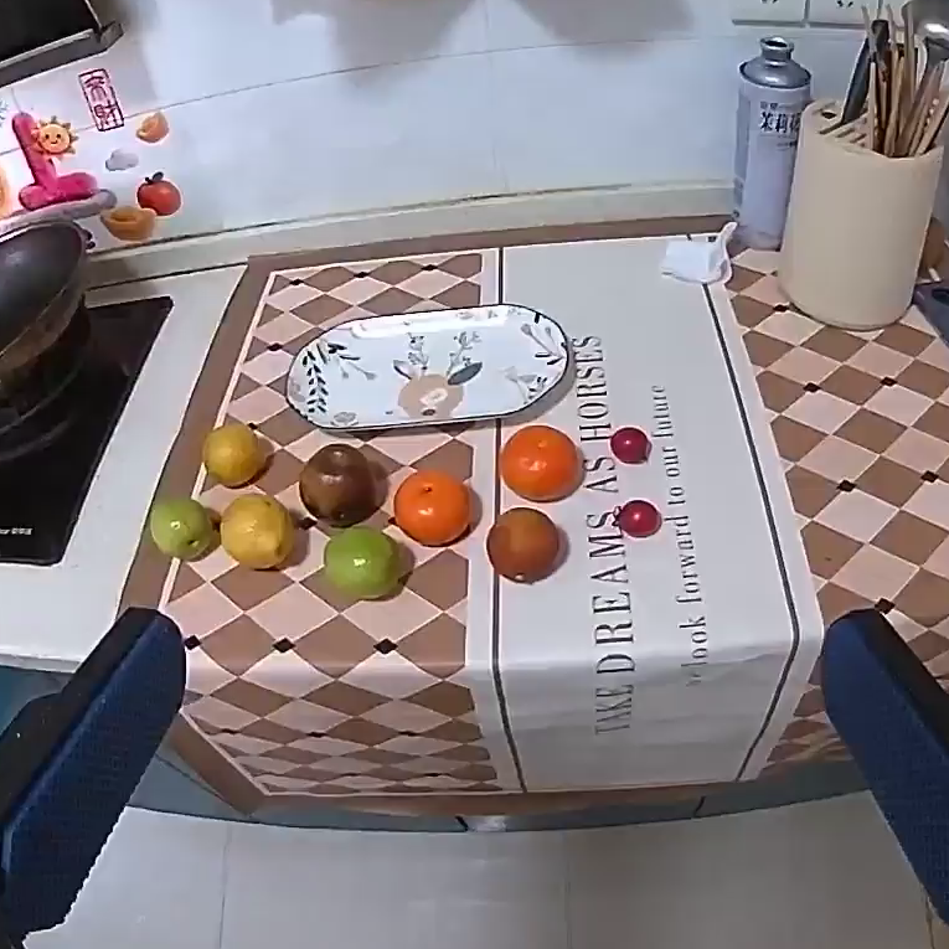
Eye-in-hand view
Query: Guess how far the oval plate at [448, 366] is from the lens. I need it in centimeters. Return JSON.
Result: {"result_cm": 75.9}
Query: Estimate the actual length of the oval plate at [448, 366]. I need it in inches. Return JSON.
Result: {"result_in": 11.0}
